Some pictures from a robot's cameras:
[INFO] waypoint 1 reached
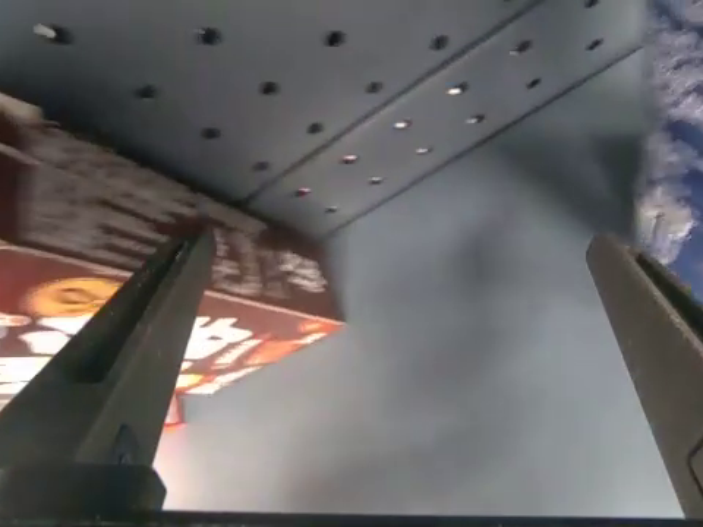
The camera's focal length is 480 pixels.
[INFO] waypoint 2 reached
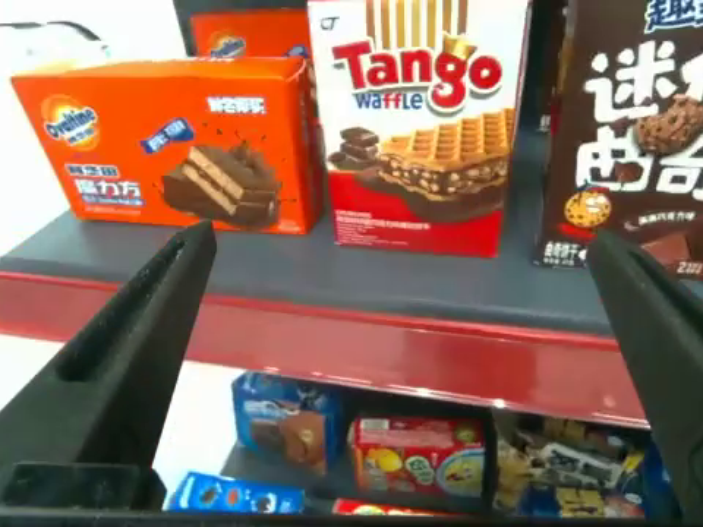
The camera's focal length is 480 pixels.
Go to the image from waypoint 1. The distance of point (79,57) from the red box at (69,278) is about 2.2 inches.
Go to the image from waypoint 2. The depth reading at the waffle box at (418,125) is 9.5 inches.
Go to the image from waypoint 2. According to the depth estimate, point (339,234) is 11.6 inches from the camera.
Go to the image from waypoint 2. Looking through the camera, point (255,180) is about 11.7 inches away.
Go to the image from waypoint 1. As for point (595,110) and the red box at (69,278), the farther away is point (595,110).
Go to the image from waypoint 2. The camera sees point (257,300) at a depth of 10.7 inches.
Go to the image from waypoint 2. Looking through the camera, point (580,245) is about 9.8 inches away.
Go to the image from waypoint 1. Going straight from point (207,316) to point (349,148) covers 3.2 inches.
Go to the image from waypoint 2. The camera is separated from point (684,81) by 7.6 inches.
